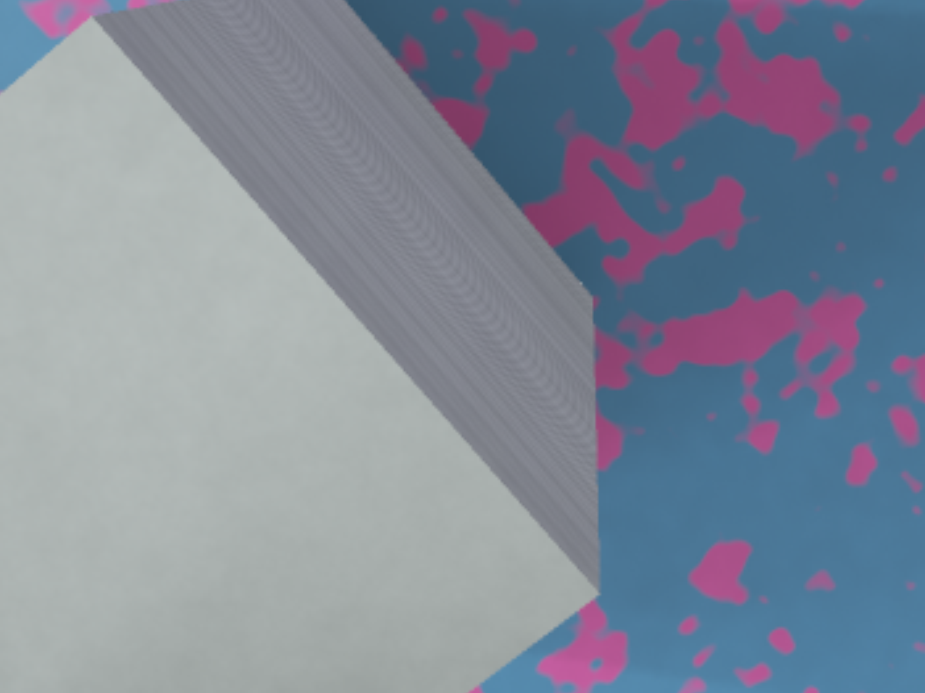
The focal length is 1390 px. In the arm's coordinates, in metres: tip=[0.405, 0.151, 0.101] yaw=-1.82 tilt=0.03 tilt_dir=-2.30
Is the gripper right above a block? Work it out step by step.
Block: at (169, 446)
Spot straight below the gripper: (616, 411)
Gap right in the image ≈ -0.034 m
Gap up in the image ≈ 0.029 m (measured parallel to the ground, though from here the point appears below the landing spot)
Image right, in the arm's axes = (cos(yaw), sin(yaw)) = (cos(-1.82), sin(-1.82)) = (-0.247, -0.969)
Image up, in the arm's axes = (-sin(yaw), cos(yaw)) = (0.969, -0.247)
Move = gap right × image right + gap up × image up = -0.034 × (-0.247, -0.969) + 0.029 × (0.969, -0.247) = (0.036, 0.026) m
Goal = tip + move = (0.405, 0.151) + (0.036, 0.026) = (0.441, 0.177) m
Distance to move = √(0.036² + 0.026²) = 0.044 m
Lined up (within 0.02 m)? 0.044 ≥ 0.02, so no
